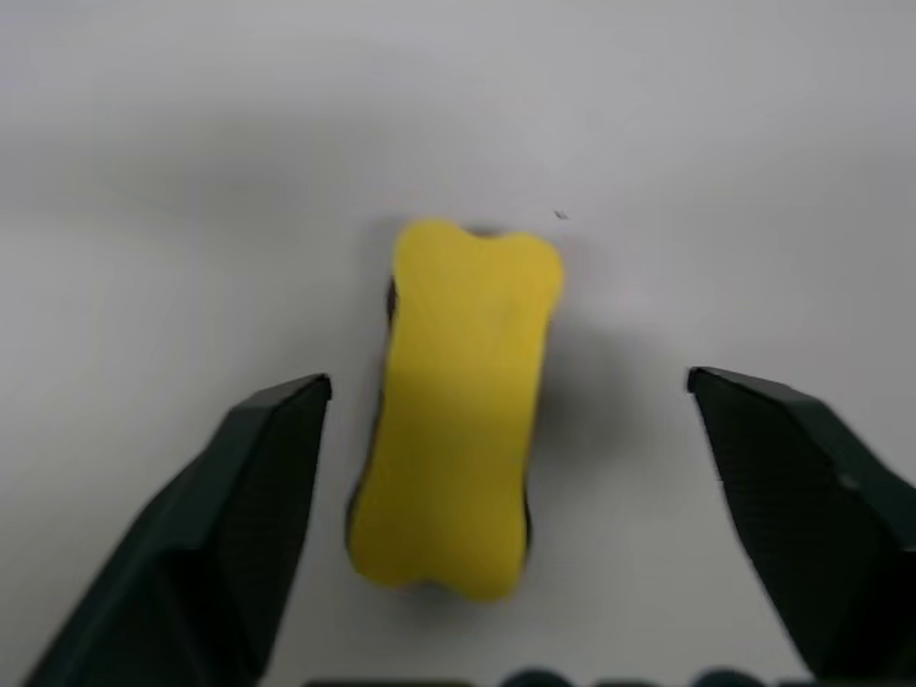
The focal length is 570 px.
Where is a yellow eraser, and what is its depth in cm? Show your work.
Pixel: (437, 511)
Opposite edges: (431, 580), (481, 237)
Size in pixels = √((481 − 431)² + (580 − 237)²) = 347 px
Real size ≈ 6.6 cm
Depth = focal length × real size ÷ size in pixels = 570 × 6.6 ÷ 347 = 10.8 cm
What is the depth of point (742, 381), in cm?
9.1
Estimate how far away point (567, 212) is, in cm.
13.4
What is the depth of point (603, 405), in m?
0.125
